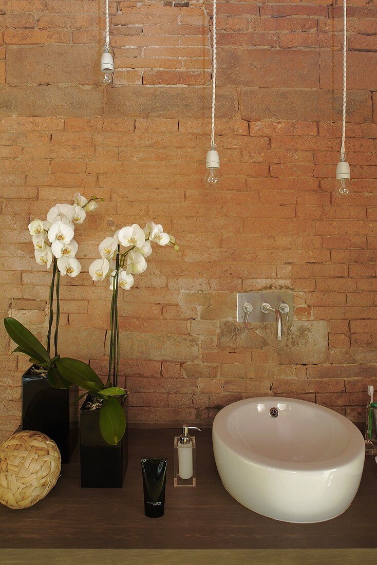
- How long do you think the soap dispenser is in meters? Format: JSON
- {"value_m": 0.17}
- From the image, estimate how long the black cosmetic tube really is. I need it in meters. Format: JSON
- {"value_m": 0.15}
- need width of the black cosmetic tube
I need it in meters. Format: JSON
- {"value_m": 0.05}
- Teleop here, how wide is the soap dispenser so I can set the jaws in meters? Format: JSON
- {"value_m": 0.06}
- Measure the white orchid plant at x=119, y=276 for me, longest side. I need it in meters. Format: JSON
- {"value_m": 0.61}
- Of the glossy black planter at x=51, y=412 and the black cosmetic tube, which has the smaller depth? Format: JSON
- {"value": "black cosmetic tube"}
